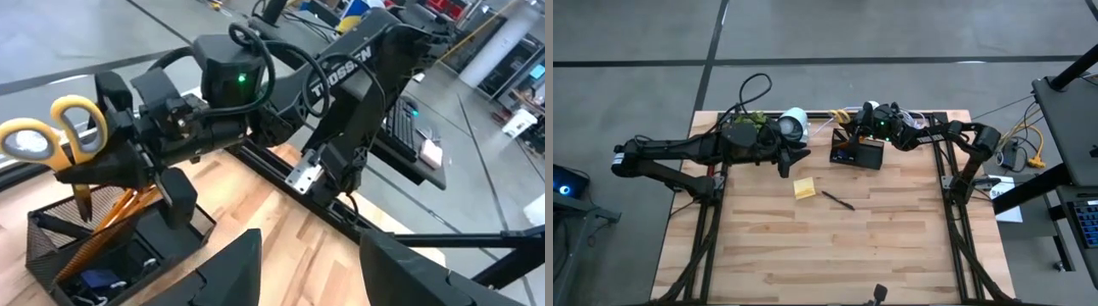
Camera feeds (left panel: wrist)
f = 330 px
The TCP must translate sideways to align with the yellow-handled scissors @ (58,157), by 21 cm to the left.
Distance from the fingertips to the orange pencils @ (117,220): 33 cm.
